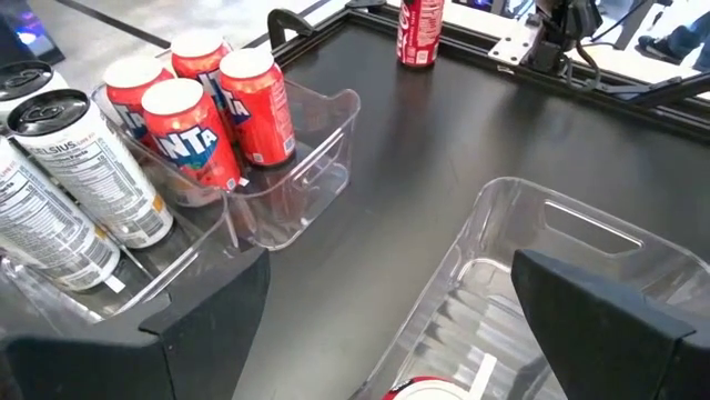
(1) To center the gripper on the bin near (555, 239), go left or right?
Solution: Right
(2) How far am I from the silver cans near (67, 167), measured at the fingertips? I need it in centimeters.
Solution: 29.0 centimetres
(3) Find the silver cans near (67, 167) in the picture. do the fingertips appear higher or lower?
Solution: Lower
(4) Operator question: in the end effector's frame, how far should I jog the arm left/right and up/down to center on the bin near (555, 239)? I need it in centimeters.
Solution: 16.1 centimetres right, 8.0 centimetres down
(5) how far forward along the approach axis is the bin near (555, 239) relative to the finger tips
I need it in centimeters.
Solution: 18.7 centimetres
